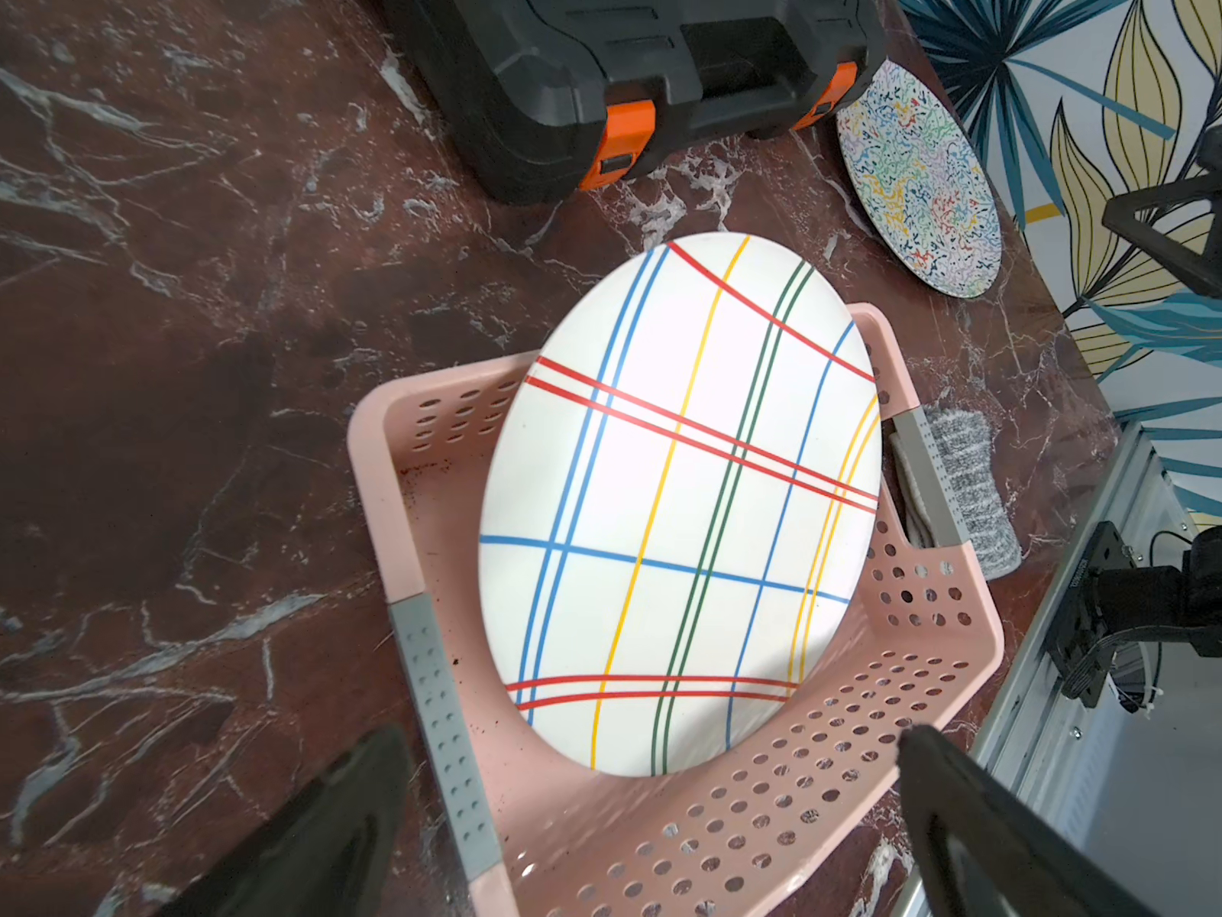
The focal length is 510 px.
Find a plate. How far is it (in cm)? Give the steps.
Position in the image: (678, 501)
Edges: (626, 775), (734, 234)
Apparent size = sqrt((734 - 626)^2 + (775 - 234)^2) = 552 px
Real size: about 24.4 cm
Depth = focal length * real size / apparent size = 510 * 24.4 / 552 = 22.5 cm
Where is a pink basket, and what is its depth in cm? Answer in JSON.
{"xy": [571, 838], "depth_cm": 24.0}
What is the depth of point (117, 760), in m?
0.179
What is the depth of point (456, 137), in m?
0.283
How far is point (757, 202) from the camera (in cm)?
41.3
